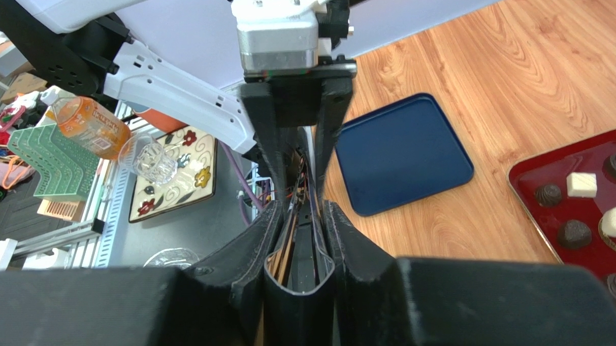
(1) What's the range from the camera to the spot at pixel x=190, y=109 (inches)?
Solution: 16.4 inches, roughly.
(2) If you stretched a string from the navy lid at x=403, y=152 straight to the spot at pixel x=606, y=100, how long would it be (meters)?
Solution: It's about 0.278 meters.
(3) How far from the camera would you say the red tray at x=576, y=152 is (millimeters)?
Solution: Close to 435 millimeters.
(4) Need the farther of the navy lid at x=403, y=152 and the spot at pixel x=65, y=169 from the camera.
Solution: The spot at pixel x=65, y=169 is more distant.
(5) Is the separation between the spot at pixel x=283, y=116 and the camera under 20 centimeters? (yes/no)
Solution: no
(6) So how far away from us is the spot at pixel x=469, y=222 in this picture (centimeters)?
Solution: Its depth is about 44.6 centimeters.
